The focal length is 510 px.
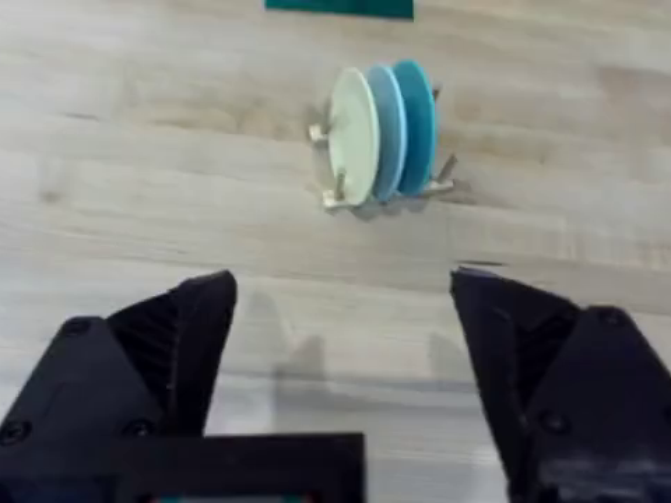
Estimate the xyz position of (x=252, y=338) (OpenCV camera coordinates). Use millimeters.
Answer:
(-73, 77, 452)

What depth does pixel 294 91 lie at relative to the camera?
51.7 centimetres

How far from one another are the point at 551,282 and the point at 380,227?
0.173 m

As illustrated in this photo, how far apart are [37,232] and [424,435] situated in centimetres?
38.7

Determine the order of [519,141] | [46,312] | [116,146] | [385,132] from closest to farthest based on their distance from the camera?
1. [385,132]
2. [46,312]
3. [116,146]
4. [519,141]

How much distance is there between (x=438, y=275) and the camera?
0.482 m

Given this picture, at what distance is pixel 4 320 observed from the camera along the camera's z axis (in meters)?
0.439

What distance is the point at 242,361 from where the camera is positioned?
1.465 ft

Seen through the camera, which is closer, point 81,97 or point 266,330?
point 266,330

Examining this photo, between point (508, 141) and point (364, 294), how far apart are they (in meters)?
0.222

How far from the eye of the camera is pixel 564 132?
0.533m

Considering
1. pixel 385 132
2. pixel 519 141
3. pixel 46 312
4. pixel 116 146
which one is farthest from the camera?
pixel 519 141

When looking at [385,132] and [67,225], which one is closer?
[385,132]

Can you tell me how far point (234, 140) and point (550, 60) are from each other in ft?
1.157

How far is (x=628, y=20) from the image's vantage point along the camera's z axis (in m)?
0.577

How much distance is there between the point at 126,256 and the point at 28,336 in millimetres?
102

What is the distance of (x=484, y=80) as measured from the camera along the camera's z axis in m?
0.540

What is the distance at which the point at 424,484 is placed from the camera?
1.419 ft

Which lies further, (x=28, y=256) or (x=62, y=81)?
(x=62, y=81)

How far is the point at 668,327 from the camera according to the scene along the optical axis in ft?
1.601

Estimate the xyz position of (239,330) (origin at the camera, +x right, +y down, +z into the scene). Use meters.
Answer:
(-0.084, 0.070, 0.453)

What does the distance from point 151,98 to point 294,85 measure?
0.462 ft

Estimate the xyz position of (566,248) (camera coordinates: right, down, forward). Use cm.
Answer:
(22.7, -0.4, 50.0)
